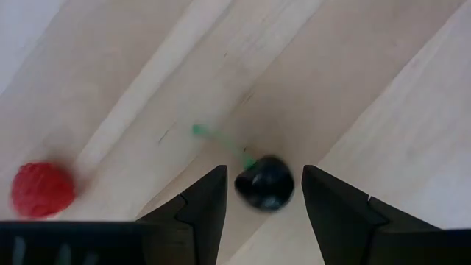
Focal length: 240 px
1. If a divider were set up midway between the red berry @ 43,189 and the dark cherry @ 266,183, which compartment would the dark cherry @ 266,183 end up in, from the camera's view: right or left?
Right
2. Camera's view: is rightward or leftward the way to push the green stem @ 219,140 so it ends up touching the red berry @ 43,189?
Leftward
